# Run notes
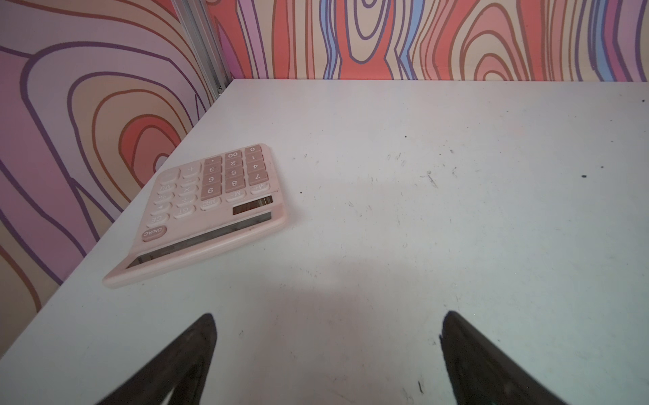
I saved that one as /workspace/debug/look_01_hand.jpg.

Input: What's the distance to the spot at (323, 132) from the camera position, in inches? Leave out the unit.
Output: 11.5
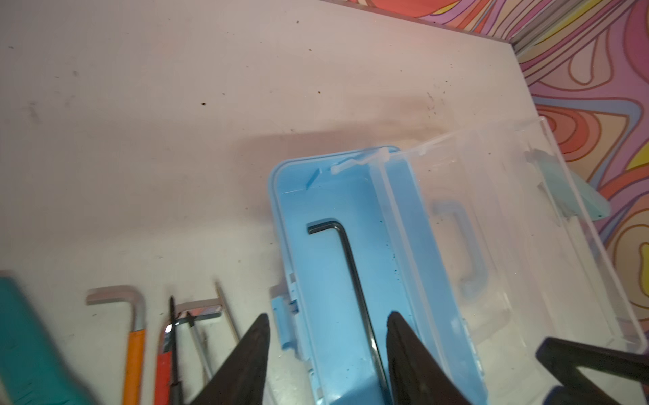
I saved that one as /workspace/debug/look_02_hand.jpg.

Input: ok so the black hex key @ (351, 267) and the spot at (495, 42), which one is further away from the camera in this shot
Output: spot at (495, 42)
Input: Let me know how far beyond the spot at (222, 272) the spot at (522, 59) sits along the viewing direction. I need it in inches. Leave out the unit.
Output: 13.7
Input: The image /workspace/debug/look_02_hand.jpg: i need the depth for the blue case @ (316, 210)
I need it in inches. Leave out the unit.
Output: 10.8
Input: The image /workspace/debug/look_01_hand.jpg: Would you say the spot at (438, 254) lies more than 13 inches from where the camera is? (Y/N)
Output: N
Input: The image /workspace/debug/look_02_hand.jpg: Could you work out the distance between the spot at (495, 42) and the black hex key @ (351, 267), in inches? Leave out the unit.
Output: 23.5
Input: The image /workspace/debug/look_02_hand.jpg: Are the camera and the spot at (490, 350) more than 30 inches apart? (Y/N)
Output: N
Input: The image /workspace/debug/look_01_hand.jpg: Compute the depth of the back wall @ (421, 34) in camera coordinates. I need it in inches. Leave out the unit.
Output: 13.9
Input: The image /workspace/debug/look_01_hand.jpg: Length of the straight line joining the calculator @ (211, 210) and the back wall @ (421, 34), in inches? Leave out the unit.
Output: 15.1
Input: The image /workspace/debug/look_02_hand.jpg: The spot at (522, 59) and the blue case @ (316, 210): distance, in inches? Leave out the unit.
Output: 27.1
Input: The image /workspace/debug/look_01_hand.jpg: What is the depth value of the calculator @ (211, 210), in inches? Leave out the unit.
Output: 7.5
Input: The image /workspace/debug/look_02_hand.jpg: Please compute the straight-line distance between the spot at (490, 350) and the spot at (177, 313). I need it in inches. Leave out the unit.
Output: 15.1
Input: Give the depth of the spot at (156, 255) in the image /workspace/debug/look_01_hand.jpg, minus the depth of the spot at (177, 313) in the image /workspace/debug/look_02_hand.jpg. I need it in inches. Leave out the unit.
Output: -2.0
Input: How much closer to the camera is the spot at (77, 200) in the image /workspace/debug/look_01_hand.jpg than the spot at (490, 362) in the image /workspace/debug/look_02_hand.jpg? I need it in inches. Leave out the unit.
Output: 2.3
